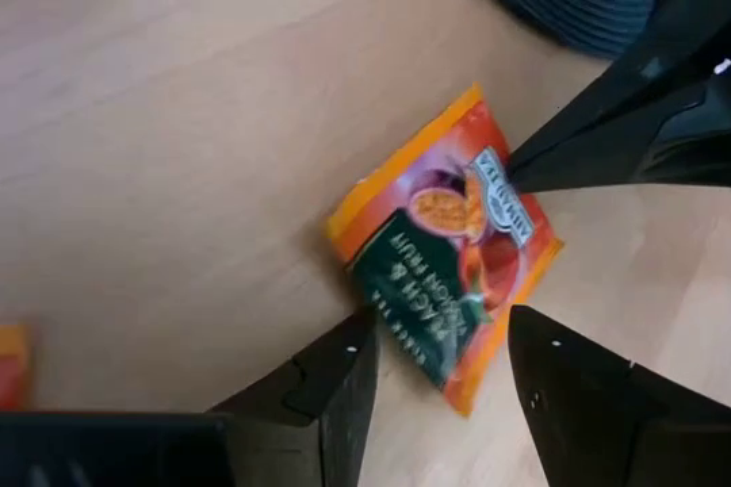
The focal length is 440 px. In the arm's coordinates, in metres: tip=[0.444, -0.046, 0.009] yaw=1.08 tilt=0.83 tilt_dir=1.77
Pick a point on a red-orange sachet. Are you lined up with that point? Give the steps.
Red-orange sachet: pixel (446, 242)
Spot straight below the gripper: (418, 324)
Error right in the image ≈ 0.008 m
Error up in the image ≈ 0.021 m
Image right, in the arm's axes = (cos(yaw), sin(yaw)) = (cos(1.08), sin(1.08)) = (0.471, 0.882)
Image up, in the arm's axes = (-sin(yaw), cos(yaw)) = (-0.882, 0.471)
Move = error right · image right + error up · image up = 0.008 · (0.471, 0.882) + 0.021 · (-0.882, 0.471) = (-0.015, 0.017) m
Goal = tip + move = (0.444, -0.046) + (-0.015, 0.017) = (0.429, -0.029) m
Length of the move = √((-0.015)² + 0.017²) = 0.023 m
Lined up (within 0.02 m)? 0.023 ≥ 0.02, so no
